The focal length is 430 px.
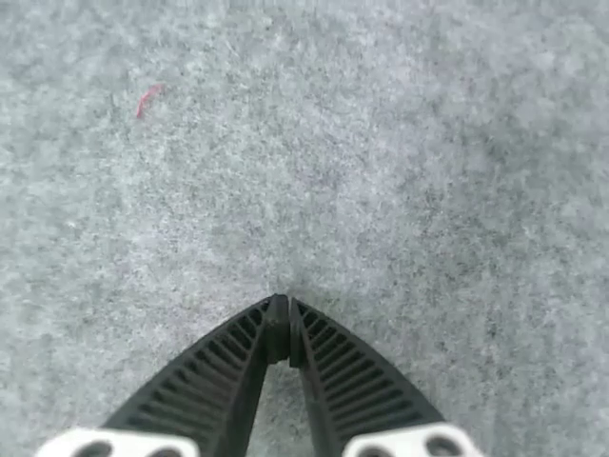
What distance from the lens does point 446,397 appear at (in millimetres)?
139

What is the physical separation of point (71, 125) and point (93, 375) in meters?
0.078

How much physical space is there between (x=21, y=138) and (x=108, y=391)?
0.272 ft

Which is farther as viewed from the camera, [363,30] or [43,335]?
[363,30]

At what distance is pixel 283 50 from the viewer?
0.147 m

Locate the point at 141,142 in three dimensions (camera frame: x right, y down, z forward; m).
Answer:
(-0.055, -0.028, 0.138)

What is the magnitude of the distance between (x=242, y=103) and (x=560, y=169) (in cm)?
11.4

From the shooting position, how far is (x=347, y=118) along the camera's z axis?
0.146 m

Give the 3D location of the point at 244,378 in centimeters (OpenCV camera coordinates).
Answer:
(-1.5, 3.2, 9.3)

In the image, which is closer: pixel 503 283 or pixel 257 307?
pixel 257 307

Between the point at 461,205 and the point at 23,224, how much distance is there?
0.141 meters

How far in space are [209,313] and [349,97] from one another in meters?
0.085

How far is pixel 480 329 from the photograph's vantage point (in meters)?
0.143

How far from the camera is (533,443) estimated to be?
0.462ft

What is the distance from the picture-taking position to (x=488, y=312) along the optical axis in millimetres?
144

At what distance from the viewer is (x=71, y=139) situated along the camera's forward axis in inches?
5.35

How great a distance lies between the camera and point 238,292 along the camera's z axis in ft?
0.444

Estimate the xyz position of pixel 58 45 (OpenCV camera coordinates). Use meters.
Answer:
(-0.082, -0.059, 0.139)

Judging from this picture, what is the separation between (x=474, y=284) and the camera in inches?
5.69

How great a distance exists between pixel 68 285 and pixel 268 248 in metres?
0.062

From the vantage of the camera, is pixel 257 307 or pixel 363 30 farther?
pixel 363 30
